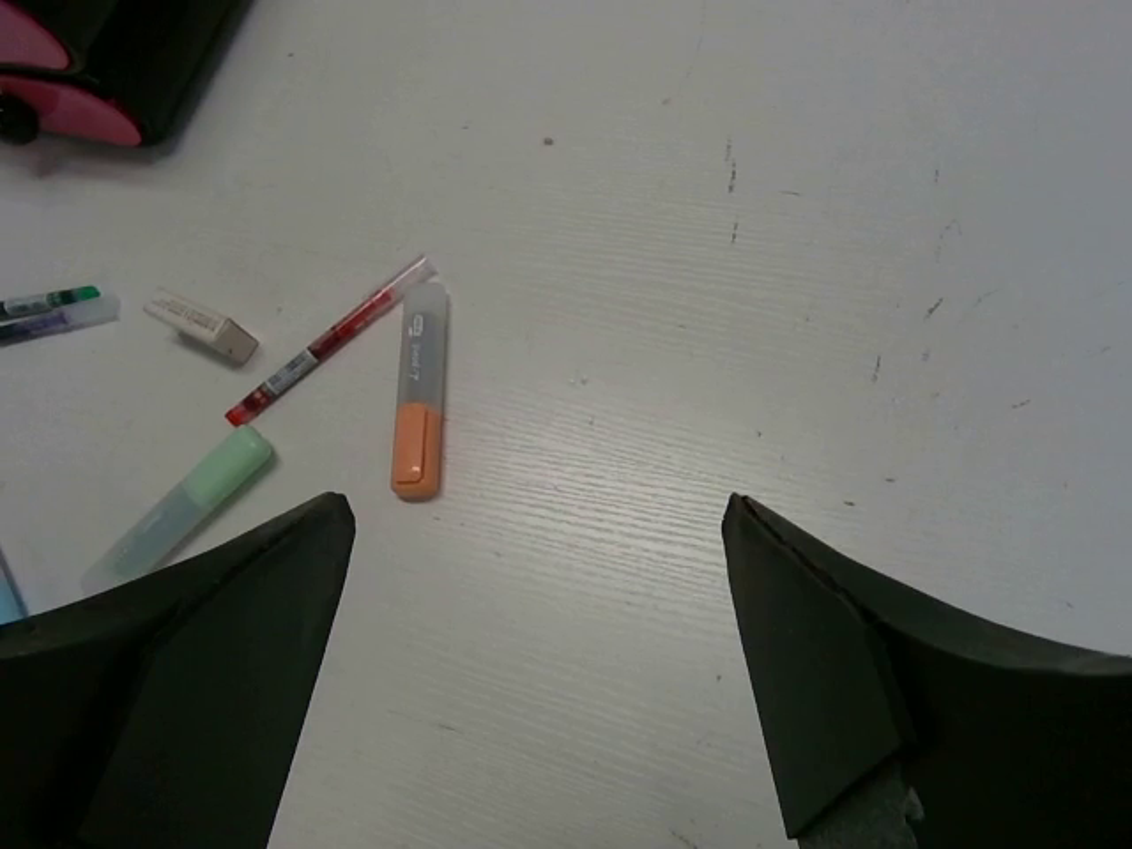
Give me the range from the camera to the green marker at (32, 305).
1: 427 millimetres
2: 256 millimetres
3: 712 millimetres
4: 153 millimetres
1
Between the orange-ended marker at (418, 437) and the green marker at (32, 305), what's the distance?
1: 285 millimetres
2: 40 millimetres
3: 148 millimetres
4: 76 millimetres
1
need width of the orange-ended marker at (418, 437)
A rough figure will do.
23 millimetres
